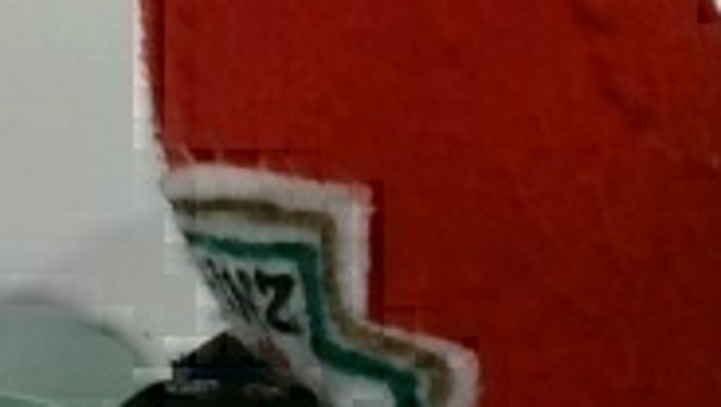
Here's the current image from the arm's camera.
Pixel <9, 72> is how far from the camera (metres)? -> It's about 0.434 meters away.
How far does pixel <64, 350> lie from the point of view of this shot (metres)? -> The camera is 0.430 meters from pixel <64, 350>.
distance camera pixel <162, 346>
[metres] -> Roughly 0.434 meters.
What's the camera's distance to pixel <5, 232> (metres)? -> About 0.429 meters from the camera.
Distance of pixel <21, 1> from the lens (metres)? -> Estimated at 0.437 meters.
